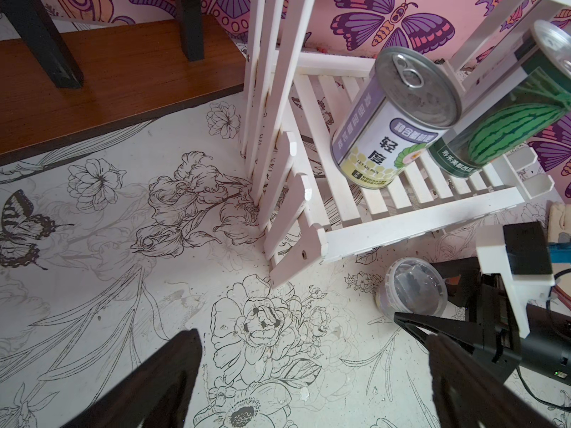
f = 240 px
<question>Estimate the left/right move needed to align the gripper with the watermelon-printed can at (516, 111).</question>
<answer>0.172 meters right.</answer>
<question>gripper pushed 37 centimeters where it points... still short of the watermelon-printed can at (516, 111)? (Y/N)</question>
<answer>N.</answer>
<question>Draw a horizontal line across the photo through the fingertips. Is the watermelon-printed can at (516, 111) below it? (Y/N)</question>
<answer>N.</answer>
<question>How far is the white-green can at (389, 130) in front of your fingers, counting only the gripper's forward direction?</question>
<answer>~0.115 meters.</answer>
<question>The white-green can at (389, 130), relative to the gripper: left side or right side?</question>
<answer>Right.</answer>
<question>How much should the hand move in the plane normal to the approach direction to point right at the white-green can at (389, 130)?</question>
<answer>0.054 meters right, 0.058 meters up.</answer>
